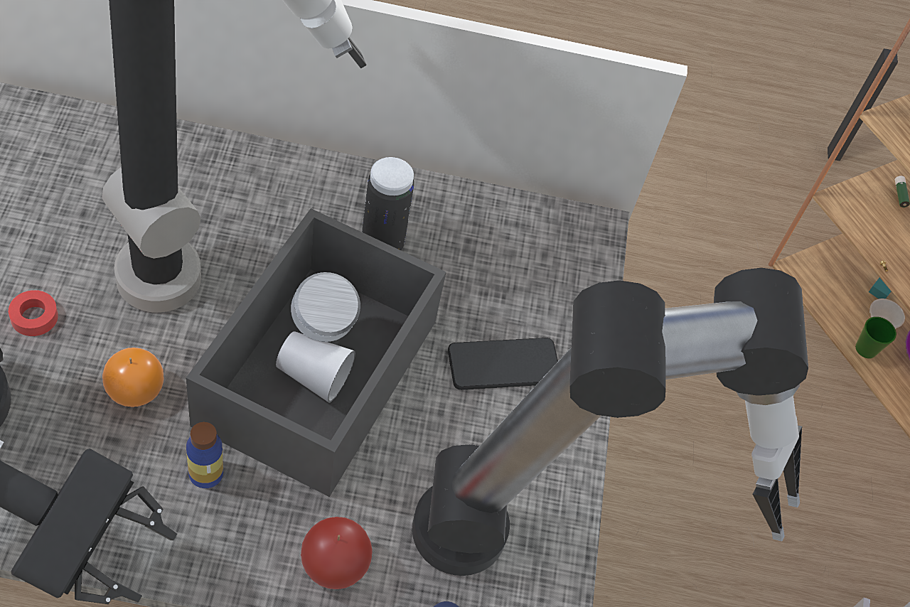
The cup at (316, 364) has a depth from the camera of 1.57 m.
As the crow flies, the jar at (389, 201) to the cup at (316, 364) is 0.24 m.
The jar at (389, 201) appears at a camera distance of 1.65 m.
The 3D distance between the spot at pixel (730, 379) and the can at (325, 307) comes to 0.55 m.
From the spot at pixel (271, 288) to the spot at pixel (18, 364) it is 0.34 m.
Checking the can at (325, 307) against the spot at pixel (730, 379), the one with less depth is the spot at pixel (730, 379).
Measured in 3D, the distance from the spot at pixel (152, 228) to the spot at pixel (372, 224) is 0.32 m.
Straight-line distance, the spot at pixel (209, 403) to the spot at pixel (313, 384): 0.14 m.
